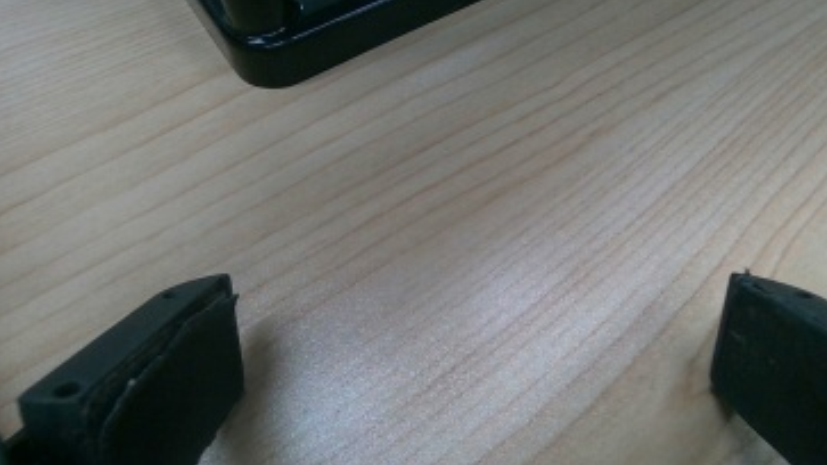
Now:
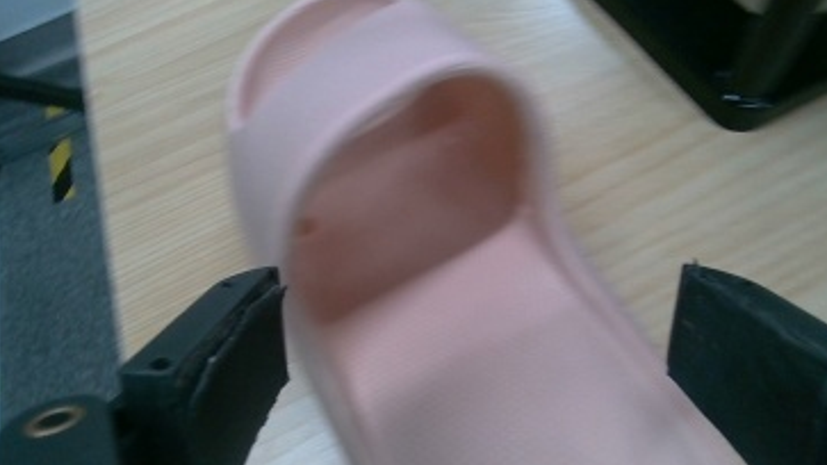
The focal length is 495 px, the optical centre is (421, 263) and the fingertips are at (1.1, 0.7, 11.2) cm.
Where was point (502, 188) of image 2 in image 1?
out of view
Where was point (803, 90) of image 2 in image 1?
[347, 18]
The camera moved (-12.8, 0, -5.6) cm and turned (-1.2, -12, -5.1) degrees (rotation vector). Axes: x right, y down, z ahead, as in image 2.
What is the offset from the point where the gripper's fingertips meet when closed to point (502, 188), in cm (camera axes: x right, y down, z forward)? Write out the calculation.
Same point in image 1: out of view, so can't triangulate
Estimated depth ≈ 18.5 cm
Right of the camera = (x - centre x) * depth / focal length = (502 - 421) * 18.5 / 495 = 3.0 cm
Down from the camera = (y - centre y) * depth / focal length = (188 - 263) * 18.5 / 495 = -2.8 cm
Offset = (right, down, depth) - fingertips = (3.0, -2.8, 18.5) - (1.1, 0.7, 11.2) = (1.9, -3.5, 7.3) cm
Is that point where the fingertips would close? no
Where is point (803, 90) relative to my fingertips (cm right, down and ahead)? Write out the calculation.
Same point in image 1: (347, 18)
Lens distortion: small
With the camera's turn undone = (347, 18) rotated by (1.2, 12, 5.1) degrees = (474, 5)
Shift in x = 474 - 803 = -329 px
Pixels from centre = 474 - 421 = 53 px
Depth = (focal length * move right - pixels from centre * move ahead) / shift = (495 * (-12.8) - 53 * (-5.6)) / (-329) = (-6336 - (-296.8)) / (-329) = -6039.2 / (-329) = 18.4 cm
Right of the camera ≈ 14.4 cm
Down from the camera ≈ -6.5 cm
Offset = (right, down, depth) - fingertips = (14.4, -6.5, 18.4) - (1.1, 0.7, 11.2) = (13.3, -7.2, 7.2) cm
Is that point where the fingertips would close? no
